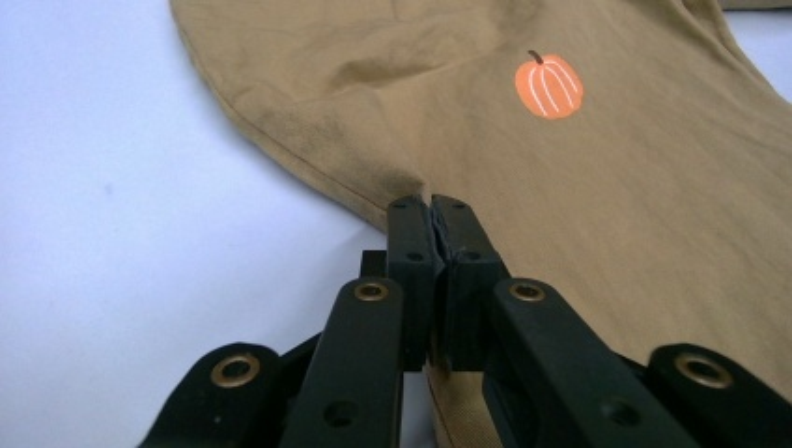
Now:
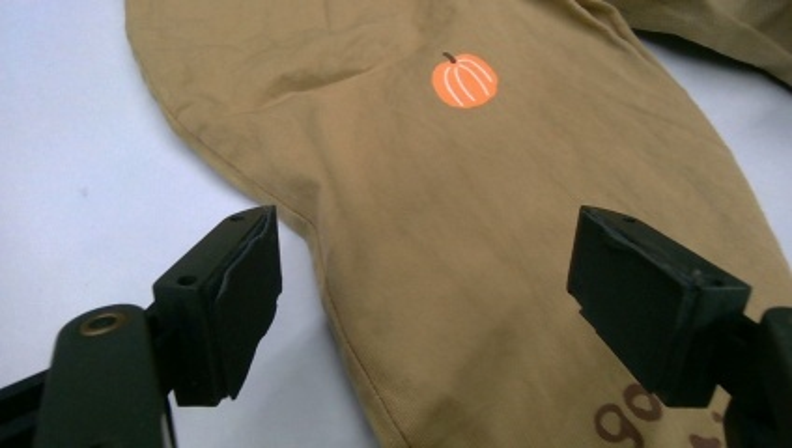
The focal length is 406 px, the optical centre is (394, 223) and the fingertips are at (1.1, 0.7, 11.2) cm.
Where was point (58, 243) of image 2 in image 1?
[79, 247]
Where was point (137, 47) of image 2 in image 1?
[184, 24]
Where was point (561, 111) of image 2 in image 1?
[657, 132]
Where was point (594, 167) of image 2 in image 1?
[699, 200]
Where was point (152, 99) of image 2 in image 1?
[201, 85]
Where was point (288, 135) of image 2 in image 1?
[364, 128]
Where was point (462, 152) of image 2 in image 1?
[543, 168]
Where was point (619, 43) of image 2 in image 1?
[726, 60]
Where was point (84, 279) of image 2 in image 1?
[106, 292]
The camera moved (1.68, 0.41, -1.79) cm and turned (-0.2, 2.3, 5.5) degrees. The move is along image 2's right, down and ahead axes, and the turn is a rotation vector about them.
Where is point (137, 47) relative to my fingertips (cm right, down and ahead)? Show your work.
Same point in image 1: (184, 24)
Lens distortion: small, but the point shifts too little to triangulate reliably
Estimated depth ≈ 18.4 cm
Right of the camera ≈ -11.8 cm
Down from the camera ≈ -8.1 cm
From the fingertips = (right, down, depth) − fingertips = (-11.8, -8.1, 18.4) − (1.1, 0.7, 11.2) = (-12.9, -8.8, 7.2) cm
If I closed now, would that point be between the fingertips? no
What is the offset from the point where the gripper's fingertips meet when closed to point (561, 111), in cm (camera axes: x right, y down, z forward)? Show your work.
Same point in image 1: (657, 132)
Lens distortion: small
Without the rotation = (657, 132) rotated by (0.2, -2.3, -5.5) degrees = (625, 109)
Parallax in x = 625 − 561 = 64 px
Pixels from centre = 625 − 394 = 231 px
Depth = (focal length × move right − pixels from centre × move ahead) / parallax = (406 × 1.68 − 231 × (-1.79)) / 64 = (682.08 − (-413.49)) / 64 = 1095.57 / 64 = 17.1 cm
Right of the camera = (x − centre x) × depth / focal length = (561 − 394) × 17.1 / 406 = 7.0 cm
Down from the camera = (y − centre y) × depth / focal length = (111 − 223) × 17.1 / 406 = -4.7 cm
From the fingertips = (right, down, depth) − fingertips = (7.0, -4.7, 17.1) − (1.1, 0.7, 11.2) = (5.9, -5.4, 5.9) cm
If I closed now, would that point be between the fingertips? no
